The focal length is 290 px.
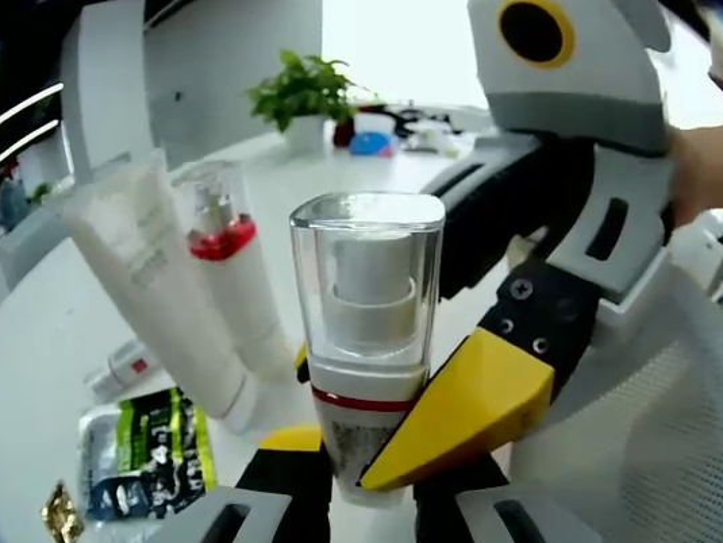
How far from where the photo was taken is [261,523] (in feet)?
0.135

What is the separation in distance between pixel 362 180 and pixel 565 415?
0.569 metres

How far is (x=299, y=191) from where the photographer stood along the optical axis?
1.869 ft

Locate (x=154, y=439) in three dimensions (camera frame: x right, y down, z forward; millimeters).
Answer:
(-165, 127, 153)

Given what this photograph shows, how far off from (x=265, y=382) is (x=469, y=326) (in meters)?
0.193

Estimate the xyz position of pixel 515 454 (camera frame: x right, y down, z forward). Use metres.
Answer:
(0.114, 0.130, 0.155)

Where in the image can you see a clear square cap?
[365, 305]

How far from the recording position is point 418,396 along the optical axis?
0.189ft

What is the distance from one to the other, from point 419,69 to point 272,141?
134.7 cm

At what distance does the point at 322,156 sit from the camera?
82.8 cm

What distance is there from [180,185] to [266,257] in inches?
9.75

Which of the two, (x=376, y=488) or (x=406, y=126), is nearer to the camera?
(x=376, y=488)

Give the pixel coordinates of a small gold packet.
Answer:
[62,516]

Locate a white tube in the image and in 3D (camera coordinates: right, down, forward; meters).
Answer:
(153,287), at (-0.090, 0.004, 0.100)

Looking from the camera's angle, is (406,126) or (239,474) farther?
(406,126)

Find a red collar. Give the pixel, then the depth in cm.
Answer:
(223, 242), 14.3 cm

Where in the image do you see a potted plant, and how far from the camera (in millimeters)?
[300, 96], 737 millimeters

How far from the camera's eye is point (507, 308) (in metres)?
0.056

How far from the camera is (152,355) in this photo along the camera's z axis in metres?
0.207

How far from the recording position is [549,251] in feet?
0.200

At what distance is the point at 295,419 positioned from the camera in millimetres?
185

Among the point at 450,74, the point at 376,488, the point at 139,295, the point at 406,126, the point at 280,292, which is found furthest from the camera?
the point at 450,74
